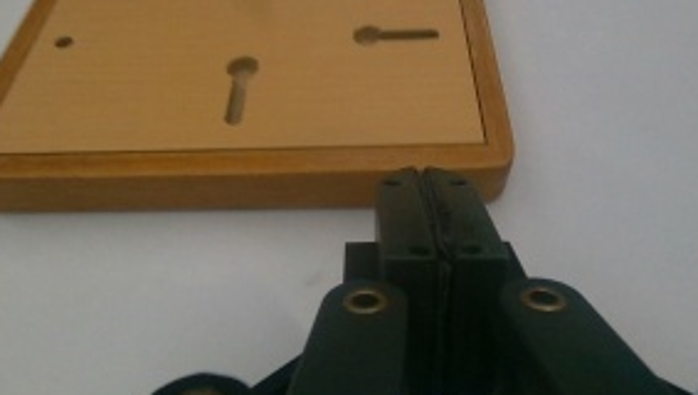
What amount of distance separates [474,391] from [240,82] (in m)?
0.13

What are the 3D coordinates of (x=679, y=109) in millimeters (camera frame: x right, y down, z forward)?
(124, -33, 193)

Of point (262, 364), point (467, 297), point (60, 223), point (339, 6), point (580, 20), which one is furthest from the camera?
point (580, 20)

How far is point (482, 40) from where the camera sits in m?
0.18

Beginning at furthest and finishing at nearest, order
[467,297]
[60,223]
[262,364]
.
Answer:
[60,223]
[262,364]
[467,297]

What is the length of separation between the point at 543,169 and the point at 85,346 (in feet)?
0.50

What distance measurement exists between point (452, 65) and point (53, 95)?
13.2cm

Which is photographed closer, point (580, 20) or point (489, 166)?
point (489, 166)

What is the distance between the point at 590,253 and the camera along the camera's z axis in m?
0.16

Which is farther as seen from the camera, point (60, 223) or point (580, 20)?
point (580, 20)

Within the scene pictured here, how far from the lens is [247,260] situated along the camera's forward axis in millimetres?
166

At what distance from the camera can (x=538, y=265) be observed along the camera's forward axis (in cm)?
16.2

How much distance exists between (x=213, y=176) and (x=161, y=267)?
0.03 metres

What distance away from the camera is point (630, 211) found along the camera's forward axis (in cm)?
17.1

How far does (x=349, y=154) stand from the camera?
159 mm

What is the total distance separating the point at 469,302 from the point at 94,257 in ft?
0.44

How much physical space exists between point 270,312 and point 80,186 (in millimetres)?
69

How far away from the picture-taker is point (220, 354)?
0.15m

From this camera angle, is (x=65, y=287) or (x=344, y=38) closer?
(x=65, y=287)

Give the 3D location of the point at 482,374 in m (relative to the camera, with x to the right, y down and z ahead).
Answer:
(0.019, 0.025, 0.077)

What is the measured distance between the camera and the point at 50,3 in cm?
20.6

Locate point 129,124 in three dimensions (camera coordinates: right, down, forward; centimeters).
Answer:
(-6.8, -2.3, 16.9)

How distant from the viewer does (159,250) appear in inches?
6.67
